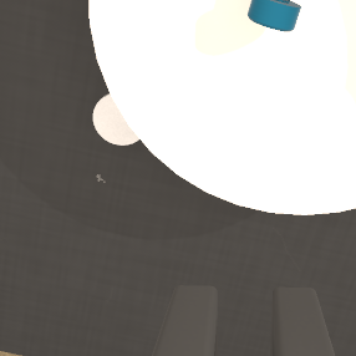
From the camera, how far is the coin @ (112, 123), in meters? 0.215 meters
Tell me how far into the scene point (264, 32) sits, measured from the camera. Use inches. 7.6 inches
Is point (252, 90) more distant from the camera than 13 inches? No
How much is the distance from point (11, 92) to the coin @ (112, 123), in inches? 1.4 inches
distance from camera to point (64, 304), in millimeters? 253 millimeters
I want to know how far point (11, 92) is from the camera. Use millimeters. 217 millimeters
